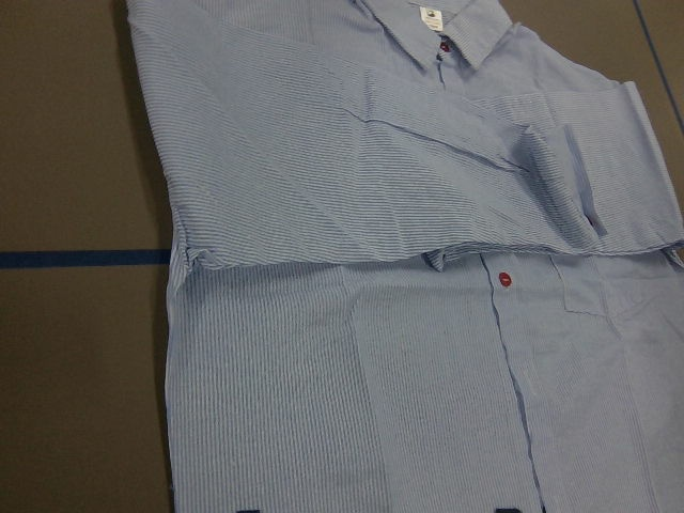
[request] More than 200mm between the camera and the spot at pixel <34, 190>? (Y/N)
[reply] Y.
[request] Can you tell if the spot at pixel <360, 33> is closer to the camera than the spot at pixel <122, 399>? (Y/N)
[reply] N.
[request] The spot at pixel <682, 398> is how far from the camera?
[reply] 485mm.
[request] which is deeper the spot at pixel <204, 112> or the spot at pixel <535, 301>
[reply] The spot at pixel <535, 301>.
[request] distance camera the spot at pixel <449, 76>
[reply] 483mm.
[request] how far is the spot at pixel <122, 399> from the spot at pixel <34, 190> in real life
[reply] 134mm.
